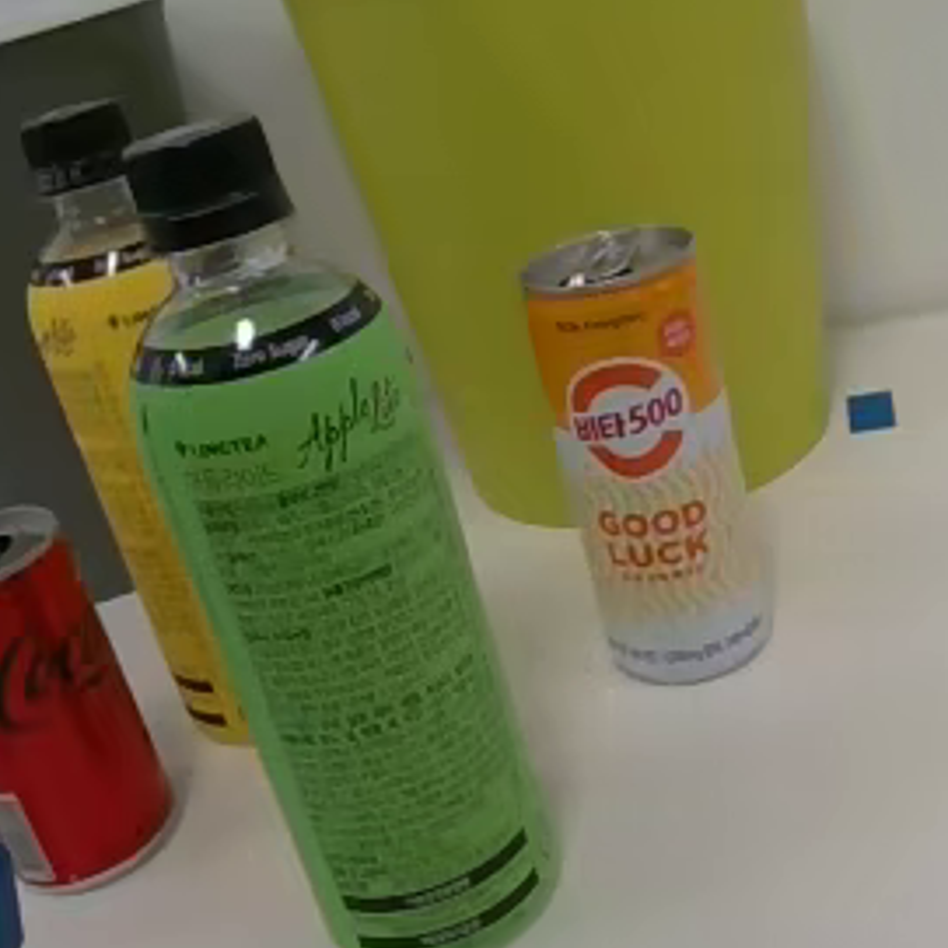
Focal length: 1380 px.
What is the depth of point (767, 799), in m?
0.373
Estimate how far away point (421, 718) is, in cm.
31.1
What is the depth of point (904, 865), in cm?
33.8
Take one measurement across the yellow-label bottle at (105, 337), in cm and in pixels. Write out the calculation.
True size ≈ 17.0 cm
Edges: (67, 111), (158, 642)
Apparent size = √((158 − 67)² + (642 − 111)²) = 539 px
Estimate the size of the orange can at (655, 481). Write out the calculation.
True size ≈ 13.9 cm
Edges: (598, 232), (700, 676)
Apparent size = √((700 − 598)² + (676 − 232)²) = 456 px
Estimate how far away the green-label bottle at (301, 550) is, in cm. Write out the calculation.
True size ≈ 5.9 cm
Edges: (198, 582), (452, 505)
Apparent size = √((452 − 198)² + (582 − 505)²) = 265 px
Depth = focal length × true size ÷ apparent size = 1380 × 5.9 ÷ 265 = 30.7 cm
